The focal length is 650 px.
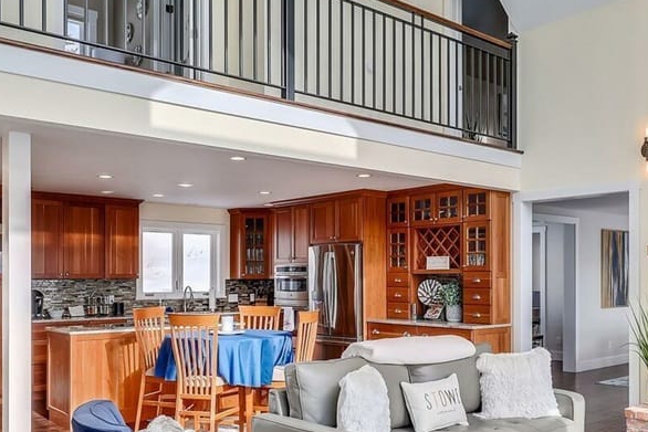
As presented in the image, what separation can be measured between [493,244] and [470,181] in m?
0.80

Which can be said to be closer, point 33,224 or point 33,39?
point 33,39

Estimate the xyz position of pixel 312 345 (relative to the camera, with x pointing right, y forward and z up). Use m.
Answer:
(-0.10, 5.77, -1.17)

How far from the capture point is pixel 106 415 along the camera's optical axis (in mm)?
2358

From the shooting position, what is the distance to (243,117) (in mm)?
4672

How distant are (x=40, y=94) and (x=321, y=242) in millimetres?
4460

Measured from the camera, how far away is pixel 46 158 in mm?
5306

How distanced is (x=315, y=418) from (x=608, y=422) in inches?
140

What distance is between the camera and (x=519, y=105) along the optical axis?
672 cm

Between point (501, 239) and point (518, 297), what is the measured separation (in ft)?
2.07

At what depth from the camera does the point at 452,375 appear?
153 inches

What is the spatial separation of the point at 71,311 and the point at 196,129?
14.3 ft

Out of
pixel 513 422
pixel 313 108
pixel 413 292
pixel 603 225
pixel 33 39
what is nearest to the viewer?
pixel 513 422

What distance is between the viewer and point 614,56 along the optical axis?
232 inches

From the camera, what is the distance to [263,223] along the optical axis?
9.13m

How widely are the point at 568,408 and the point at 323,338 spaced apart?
4.03 meters

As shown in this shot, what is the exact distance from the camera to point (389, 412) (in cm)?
353

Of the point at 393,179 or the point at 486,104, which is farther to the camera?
the point at 486,104

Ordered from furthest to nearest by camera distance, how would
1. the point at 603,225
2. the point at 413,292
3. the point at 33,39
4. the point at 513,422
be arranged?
the point at 603,225
the point at 413,292
the point at 33,39
the point at 513,422

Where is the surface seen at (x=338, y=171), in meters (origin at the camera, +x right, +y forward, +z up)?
(0.14, 5.87, 0.37)

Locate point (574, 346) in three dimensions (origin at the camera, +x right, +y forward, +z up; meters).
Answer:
(3.42, 8.61, -1.78)

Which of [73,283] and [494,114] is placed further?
[73,283]

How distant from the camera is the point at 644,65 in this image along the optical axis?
18.5 feet
